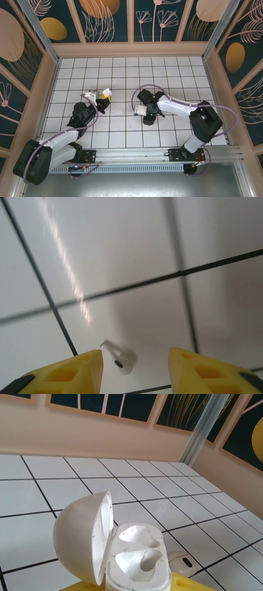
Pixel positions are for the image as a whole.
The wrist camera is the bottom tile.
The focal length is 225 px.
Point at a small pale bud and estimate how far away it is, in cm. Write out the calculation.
Position in the image: (182, 563)
Edge pixels: (170, 552), (192, 574)
Size in the image = √((192 - 170)² + (574 - 552)²) = 31 px
True size ≈ 4.8 cm
Depth = focal length × true size / size in the image = 225 × 4.8 / 31 = 34.8 cm
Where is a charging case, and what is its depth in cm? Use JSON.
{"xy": [138, 565], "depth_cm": 7.7}
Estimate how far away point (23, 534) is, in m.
0.318
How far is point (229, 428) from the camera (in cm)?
79.8
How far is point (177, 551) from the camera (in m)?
0.411
